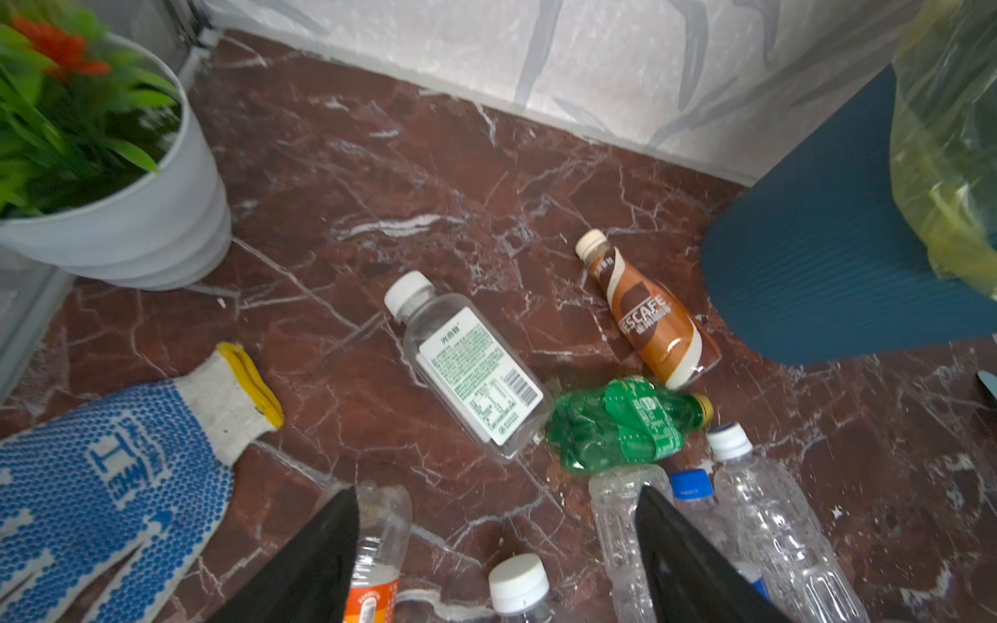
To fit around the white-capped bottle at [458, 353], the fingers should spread 2.6 in.
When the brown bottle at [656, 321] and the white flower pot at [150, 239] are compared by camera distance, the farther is the brown bottle.
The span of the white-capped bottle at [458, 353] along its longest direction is 6.2 in.
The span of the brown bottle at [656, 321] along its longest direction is 6.5 in.
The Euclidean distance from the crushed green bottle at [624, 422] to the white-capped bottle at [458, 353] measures 5.9 in.
